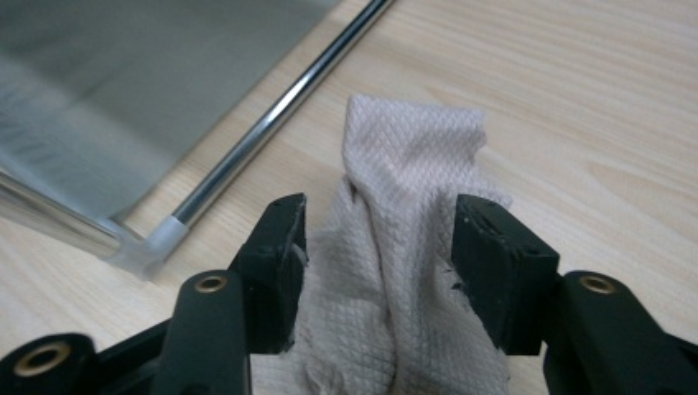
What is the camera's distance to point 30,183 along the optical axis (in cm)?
17.6

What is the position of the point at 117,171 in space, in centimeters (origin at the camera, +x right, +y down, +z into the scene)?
(-11.5, -1.3, 17.7)

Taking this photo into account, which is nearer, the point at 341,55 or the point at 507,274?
the point at 507,274

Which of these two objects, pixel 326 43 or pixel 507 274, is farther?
pixel 326 43

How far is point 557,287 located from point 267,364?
0.289 ft

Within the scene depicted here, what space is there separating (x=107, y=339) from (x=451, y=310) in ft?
0.446

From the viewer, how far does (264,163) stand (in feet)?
0.584

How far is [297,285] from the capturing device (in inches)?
3.29

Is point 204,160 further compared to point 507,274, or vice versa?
point 204,160

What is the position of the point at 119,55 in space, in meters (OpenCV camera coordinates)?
(-0.139, -0.087, 0.216)

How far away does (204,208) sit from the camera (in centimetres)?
16.4

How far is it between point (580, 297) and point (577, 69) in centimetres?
18.5

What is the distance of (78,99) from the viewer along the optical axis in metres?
0.201

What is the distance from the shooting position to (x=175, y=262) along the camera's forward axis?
0.515 ft

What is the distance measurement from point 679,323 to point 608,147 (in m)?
0.083

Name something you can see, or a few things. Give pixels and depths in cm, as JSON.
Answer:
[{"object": "crumpled cloth", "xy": [404, 272], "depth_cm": 10.2}]

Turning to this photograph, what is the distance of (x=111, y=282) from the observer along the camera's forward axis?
0.154m

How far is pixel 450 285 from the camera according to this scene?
109mm
